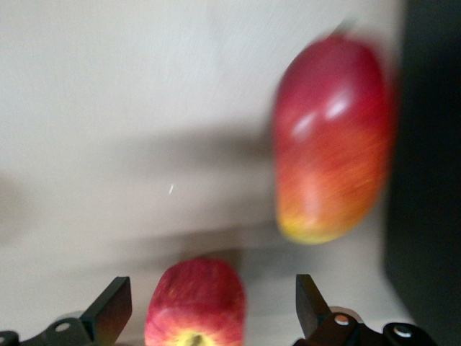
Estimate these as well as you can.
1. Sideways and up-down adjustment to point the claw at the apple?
left: 1.2cm and down: 1.1cm
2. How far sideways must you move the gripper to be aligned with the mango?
right: 5.8cm
